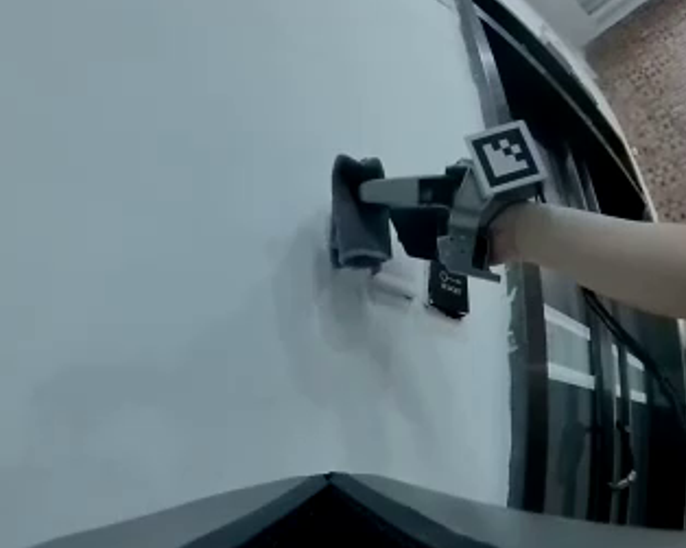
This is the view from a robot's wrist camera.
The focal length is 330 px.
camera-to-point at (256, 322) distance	0.324 metres
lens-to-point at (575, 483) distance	0.804 metres
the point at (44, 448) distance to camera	0.195 metres
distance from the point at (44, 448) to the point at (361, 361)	0.326 metres
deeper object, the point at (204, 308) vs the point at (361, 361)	the point at (361, 361)
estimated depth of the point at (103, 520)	0.198 metres
